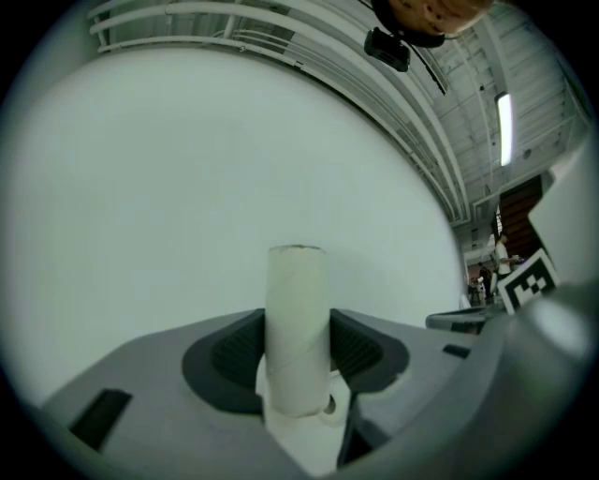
(1) is the camera less than 5 centimeters away from the bare cardboard tube @ (298, 328)
(yes/no)
Solution: No
(2) distance camera the surface at (325, 186)
(in cm)
Solution: 35.2 centimeters
(3) Distance of the surface at (193, 201) from the lens (cm)?
Solution: 20.0 centimeters
(4) Could you estimate how far the surface at (419, 157) is from the camera (cm)?
Solution: 125.9 centimeters
(5) the depth at the surface at (276, 360) (cm)?
Solution: 8.7 centimeters
